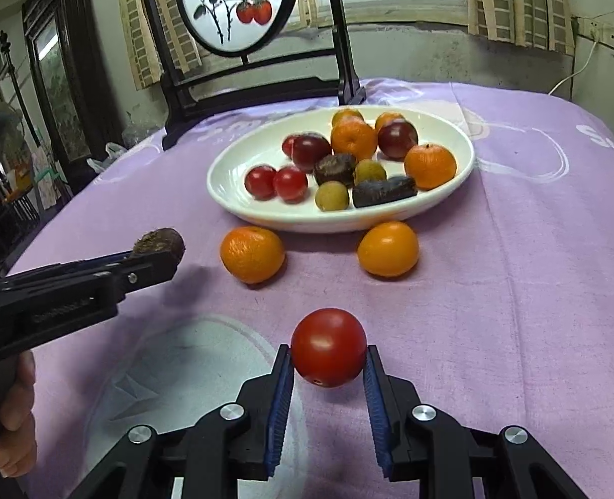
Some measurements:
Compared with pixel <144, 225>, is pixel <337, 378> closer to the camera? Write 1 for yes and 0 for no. 1
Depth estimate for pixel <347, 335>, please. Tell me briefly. The distance from the camera to pixel <347, 335> is 10.7 cm.
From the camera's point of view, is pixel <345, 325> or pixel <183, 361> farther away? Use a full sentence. Given pixel <183, 361> and pixel <345, 325>, the farther one from the lens is pixel <183, 361>.
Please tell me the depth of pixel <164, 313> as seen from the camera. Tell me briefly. Pixel <164, 313> sits 21.1 cm from the camera.
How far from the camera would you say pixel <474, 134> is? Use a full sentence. In this image, the depth of pixel <474, 134> is roughly 30.6 cm.
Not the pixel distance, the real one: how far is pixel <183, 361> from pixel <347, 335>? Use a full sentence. A string stretched from pixel <183, 361> to pixel <347, 335> would measure 12.4 cm.
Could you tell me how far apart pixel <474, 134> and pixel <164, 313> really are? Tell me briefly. The distance from pixel <474, 134> to pixel <164, 313> is 36.3 cm.
